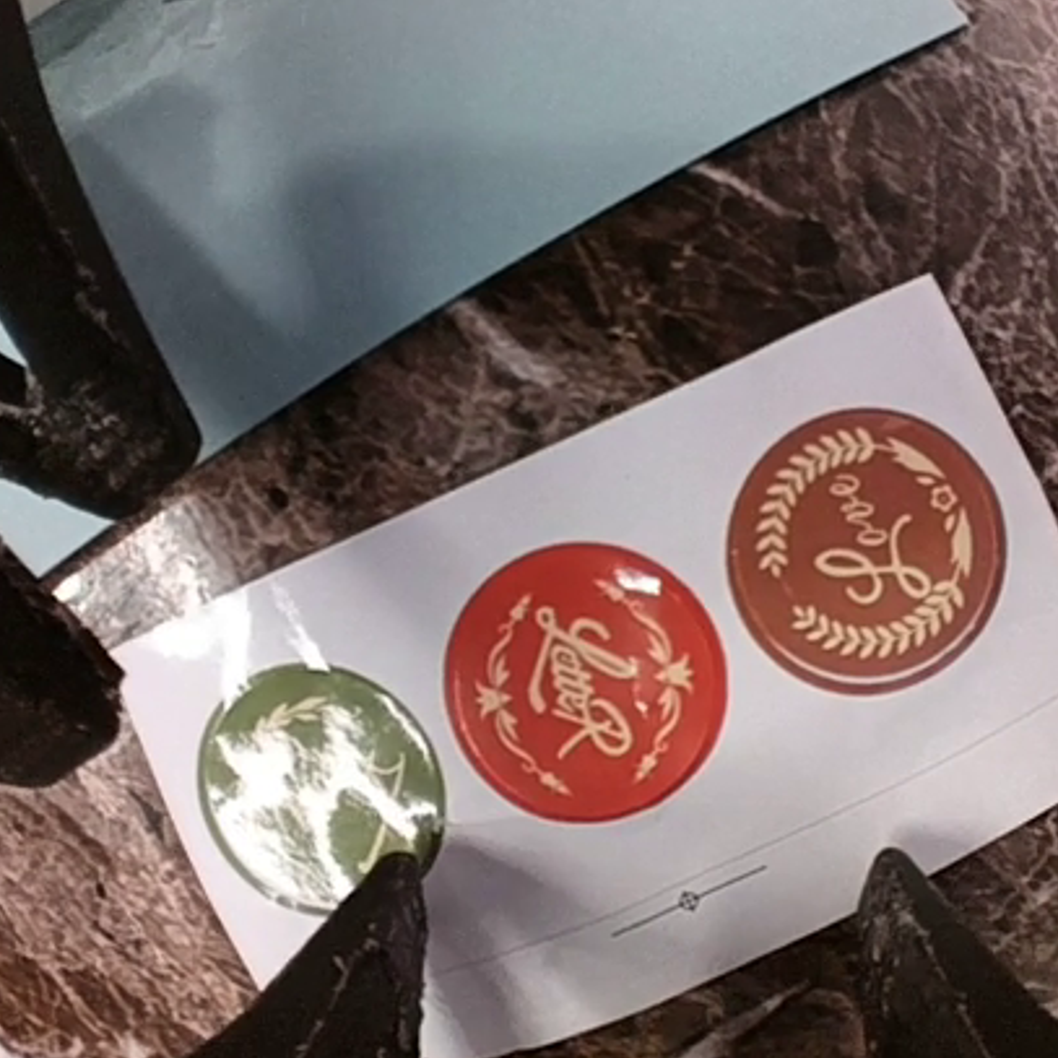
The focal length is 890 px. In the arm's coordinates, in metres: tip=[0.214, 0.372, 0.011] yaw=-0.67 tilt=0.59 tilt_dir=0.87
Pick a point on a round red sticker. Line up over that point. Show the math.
Round red sticker: at (586, 669)
Where the gripper would land: (642, 889)
Error right in the picture ≈ -0.007 m
Error up in the picture ≈ 0.026 m
Picture right, in the arm's axes = (cos(yaw), sin(yaw)) = (cos(-0.67), sin(-0.67)) = (0.784, -0.621)
Picture up, in the arm's axes = (-sin(yaw), cos(yaw)) = (0.621, 0.784)
Move = error right × picture right + error up × picture up = -0.007 × (0.784, -0.621) + 0.026 × (0.621, 0.784) = (0.011, 0.025) m
Target = tip + move = (0.214, 0.372) + (0.011, 0.025) = (0.225, 0.397) m
Distance to move = √(0.011² + 0.025²) = 0.027 m
Lined up before the move (within 0.02 m)? 0.027 ≥ 0.02, so no
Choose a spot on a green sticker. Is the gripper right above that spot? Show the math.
Green sticker: at (318, 768)
Where the gripper would land: (642, 889)
Error right in the picture ≈ -0.039 m
Error up in the picture ≈ 0.014 m
Picture right, in the arm's axes = (cos(yaw), sin(yaw)) = (cos(-0.67), sin(-0.67)) = (0.784, -0.621)
Picture up, in the arm's axes = (-sin(yaw), cos(yaw)) = (0.621, 0.784)
Move = error right × picture right + error up × picture up = -0.039 × (0.784, -0.621) + 0.014 × (0.621, 0.784) = (-0.022, 0.035) m
Target = tip + move = (0.214, 0.372) + (-0.022, 0.035) = (0.192, 0.407) m
Distance to move = √((-0.022)² + 0.035²) = 0.041 m
Lined up (within 0.02 m)? 0.041 ≥ 0.02, so no
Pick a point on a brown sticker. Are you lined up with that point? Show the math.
Brown sticker: at (866, 557)
Where the gripper would land: (642, 889)
Error right in the picture ≈ 0.027 m
Error up in the picture ≈ 0.039 m
Picture right, in the arm's axes = (cos(yaw), sin(yaw)) = (cos(-0.67), sin(-0.67)) = (0.784, -0.621)
Picture up, in the arm's axes = (-sin(yaw), cos(yaw)) = (0.621, 0.784)
Move = error right × picture right + error up × picture up = 0.027 × (0.784, -0.621) + 0.039 × (0.621, 0.784) = (0.045, 0.014) m
Target = tip + move = (0.214, 0.372) + (0.045, 0.014) = (0.259, 0.386) m
Distance to move = √(0.045² + 0.014²) = 0.047 m
Lined up (within 0.02 m)? 0.047 ≥ 0.02, so no
